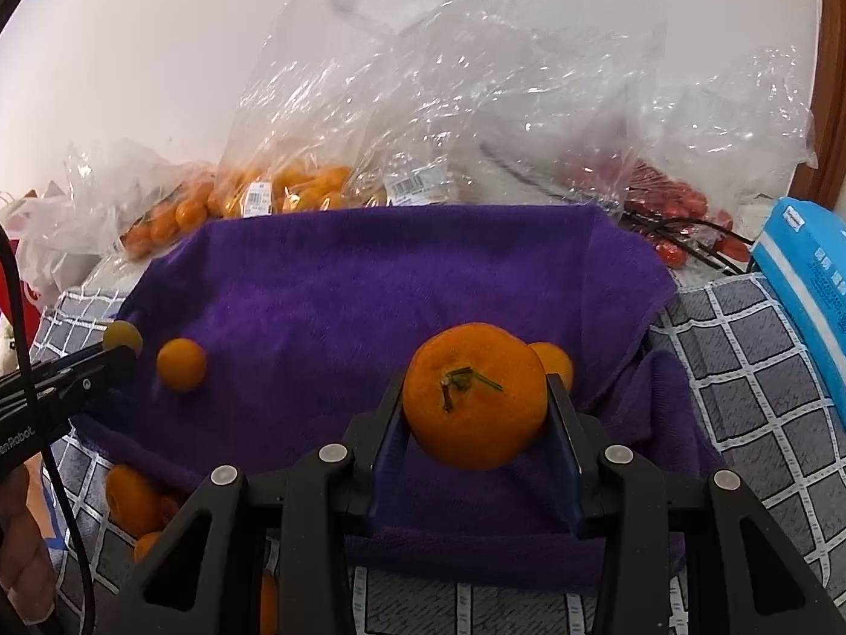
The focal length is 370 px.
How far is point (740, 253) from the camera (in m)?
0.242
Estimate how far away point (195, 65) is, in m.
0.292
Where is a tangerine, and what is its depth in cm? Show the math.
Location: (475, 395)
Opposite edges: (406, 373), (544, 420)
Size in the image = √((544 − 406)² + (420 − 373)²) = 146 px
True size ≈ 3.9 cm
Depth = focal length × true size ÷ size in the image = 370 × 3.9 ÷ 146 = 9.9 cm
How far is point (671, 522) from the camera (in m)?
0.062
